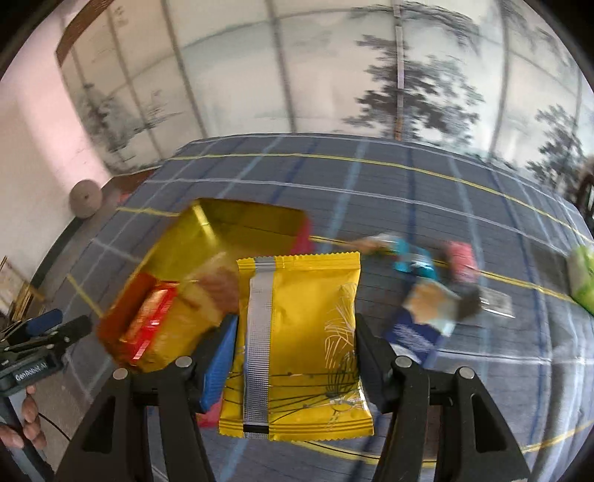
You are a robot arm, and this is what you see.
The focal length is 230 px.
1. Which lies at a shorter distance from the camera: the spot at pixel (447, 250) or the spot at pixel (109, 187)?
the spot at pixel (447, 250)
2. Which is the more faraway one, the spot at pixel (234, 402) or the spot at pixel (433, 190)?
the spot at pixel (433, 190)
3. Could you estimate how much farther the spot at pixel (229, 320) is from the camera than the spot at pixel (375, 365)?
2.9 centimeters
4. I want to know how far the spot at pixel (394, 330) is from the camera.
17.9 centimeters
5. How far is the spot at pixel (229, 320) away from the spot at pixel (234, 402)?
3.9 centimeters
